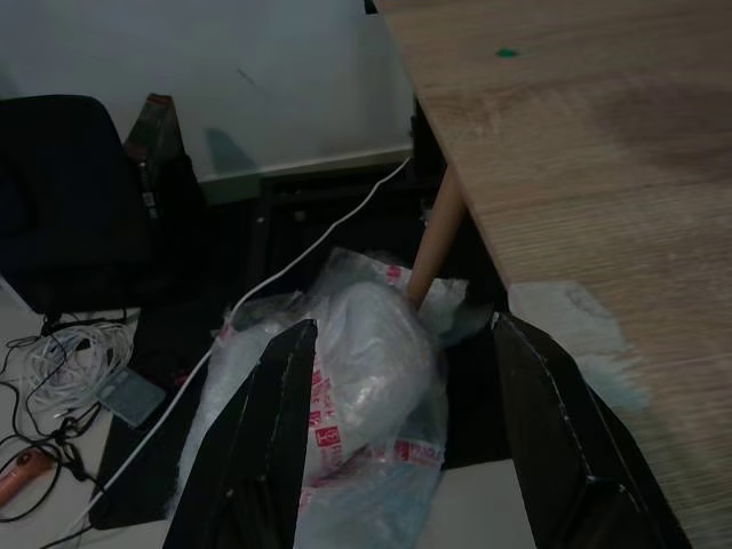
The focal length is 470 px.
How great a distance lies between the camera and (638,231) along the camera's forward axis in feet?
0.727

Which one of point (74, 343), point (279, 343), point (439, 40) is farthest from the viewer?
point (74, 343)

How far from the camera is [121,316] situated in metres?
1.113

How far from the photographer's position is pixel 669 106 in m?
0.288

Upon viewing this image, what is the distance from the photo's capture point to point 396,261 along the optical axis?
1.068m

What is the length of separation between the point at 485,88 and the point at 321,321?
22.03 inches

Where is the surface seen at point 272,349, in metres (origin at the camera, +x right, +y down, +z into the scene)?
(-0.020, 0.015, 0.094)

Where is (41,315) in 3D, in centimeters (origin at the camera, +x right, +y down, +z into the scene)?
(-79.8, 10.1, 112.8)

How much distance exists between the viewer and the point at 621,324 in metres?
0.189

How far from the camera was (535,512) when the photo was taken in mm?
82

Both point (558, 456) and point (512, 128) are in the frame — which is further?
point (512, 128)

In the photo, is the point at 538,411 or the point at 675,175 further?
the point at 675,175

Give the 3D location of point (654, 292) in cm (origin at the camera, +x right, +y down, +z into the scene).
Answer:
(12.0, 0.8, 19.8)

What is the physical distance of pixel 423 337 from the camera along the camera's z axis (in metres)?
0.722

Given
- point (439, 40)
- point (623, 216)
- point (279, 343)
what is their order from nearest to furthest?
point (279, 343), point (623, 216), point (439, 40)

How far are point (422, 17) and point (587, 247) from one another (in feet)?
0.956

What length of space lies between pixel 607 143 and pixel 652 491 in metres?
0.248

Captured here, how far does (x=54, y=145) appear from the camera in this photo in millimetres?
861

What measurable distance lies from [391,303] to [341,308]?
0.325ft

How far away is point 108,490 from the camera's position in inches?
32.79

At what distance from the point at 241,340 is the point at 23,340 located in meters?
0.679

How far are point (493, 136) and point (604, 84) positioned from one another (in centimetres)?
9.7

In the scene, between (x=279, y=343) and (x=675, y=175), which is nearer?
(x=279, y=343)
